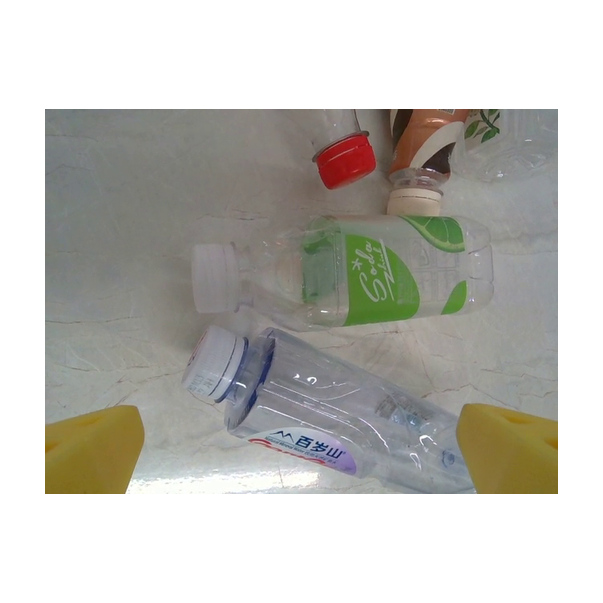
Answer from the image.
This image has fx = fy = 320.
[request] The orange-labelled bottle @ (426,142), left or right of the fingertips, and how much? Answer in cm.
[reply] Right: 7.6 cm.
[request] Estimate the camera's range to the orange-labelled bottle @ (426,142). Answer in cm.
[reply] Roughly 18.4 cm.
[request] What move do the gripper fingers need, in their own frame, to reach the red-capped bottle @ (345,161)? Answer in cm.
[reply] Right: 2.4 cm, up: 6.7 cm, forward: 10.7 cm.
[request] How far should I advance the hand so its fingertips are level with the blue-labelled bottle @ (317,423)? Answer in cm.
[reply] Roughly 3.5 cm.
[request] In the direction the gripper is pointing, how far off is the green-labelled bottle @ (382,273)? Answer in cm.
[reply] Roughly 6.9 cm.
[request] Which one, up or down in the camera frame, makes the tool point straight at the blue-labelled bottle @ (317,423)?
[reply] Down.
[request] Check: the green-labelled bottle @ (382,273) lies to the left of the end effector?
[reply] No.
